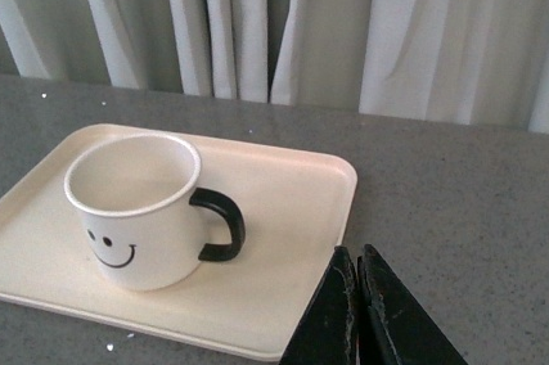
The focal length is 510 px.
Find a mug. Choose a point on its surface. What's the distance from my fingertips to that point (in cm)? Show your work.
Where the fingertips would meet: pixel (354, 261), depth ~ 10.0 cm
Mug: pixel (135, 194), depth ~ 41.8 cm
Forward = object depth - fingertip depth = 41.8 - 10.0 = 31.8 cm
Right of the fingertips ~ -15.4 cm
Down from the fingertips ~ 1.7 cm
Total distance = sqrt(forward**2 + right**2 + down**2) = sqrt(31.8**2 + (-15.4)**2 + 1.7**2) = 35.4 cm
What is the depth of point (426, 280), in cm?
39.7
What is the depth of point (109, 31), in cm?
61.0
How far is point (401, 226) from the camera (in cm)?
44.8
